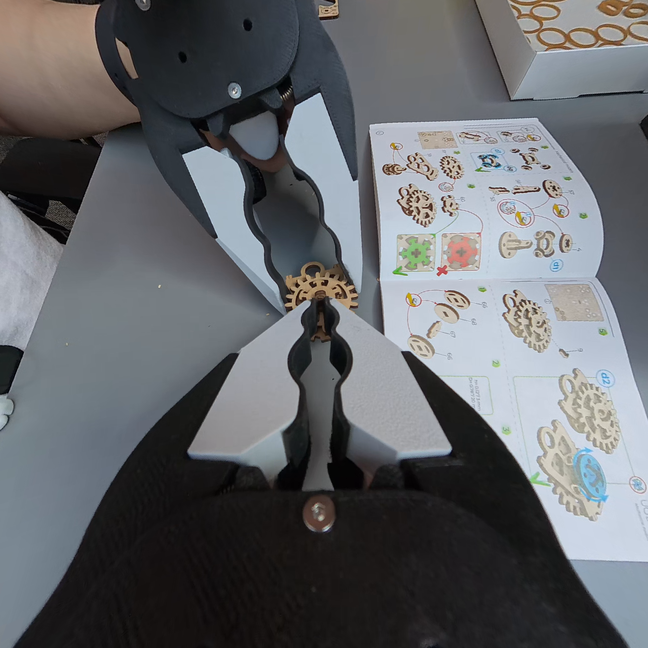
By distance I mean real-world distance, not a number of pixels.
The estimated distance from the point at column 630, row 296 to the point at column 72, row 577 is 0.279 m.
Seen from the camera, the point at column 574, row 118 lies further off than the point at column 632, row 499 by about 0.089 m.
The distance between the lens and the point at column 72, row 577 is 0.046 m.
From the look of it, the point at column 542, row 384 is 0.159 m from the camera.
